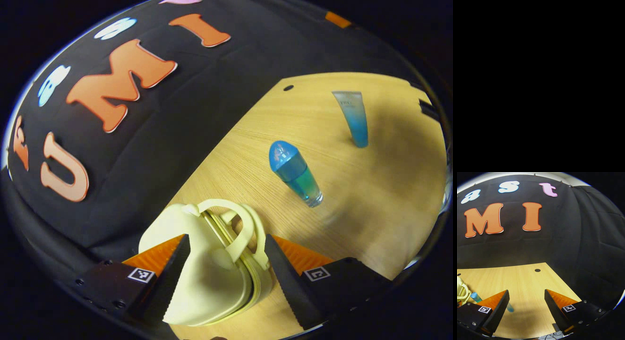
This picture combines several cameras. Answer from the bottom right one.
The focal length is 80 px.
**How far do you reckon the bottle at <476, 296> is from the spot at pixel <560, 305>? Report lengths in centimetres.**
31.8

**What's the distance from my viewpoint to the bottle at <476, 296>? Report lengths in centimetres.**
17.5

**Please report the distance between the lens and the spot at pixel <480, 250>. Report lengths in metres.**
0.511

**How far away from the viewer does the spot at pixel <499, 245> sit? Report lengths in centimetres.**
57.0

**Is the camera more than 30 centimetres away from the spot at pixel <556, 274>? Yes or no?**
Yes.

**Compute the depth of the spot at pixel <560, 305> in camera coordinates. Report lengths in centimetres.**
8.5

